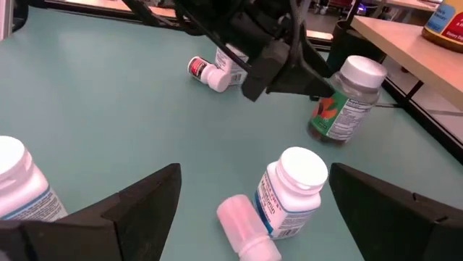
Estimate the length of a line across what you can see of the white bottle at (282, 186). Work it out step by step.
Actual size ≈ 4.9 cm
Edges: (265, 172), (312, 211)
Size in pixels = √((312 - 265)² + (211 - 172)²) = 61 px
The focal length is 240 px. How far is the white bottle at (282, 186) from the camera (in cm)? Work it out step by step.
Depth = focal length × actual size / size in pixels = 240 × 4.9 / 61 = 19.3 cm
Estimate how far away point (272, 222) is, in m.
0.204
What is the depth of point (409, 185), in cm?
30.8
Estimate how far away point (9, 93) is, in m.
0.295
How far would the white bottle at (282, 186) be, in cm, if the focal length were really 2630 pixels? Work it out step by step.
Depth = focal length × actual size / size in pixels = 2630 × 4.9 / 61 = 211.3 cm
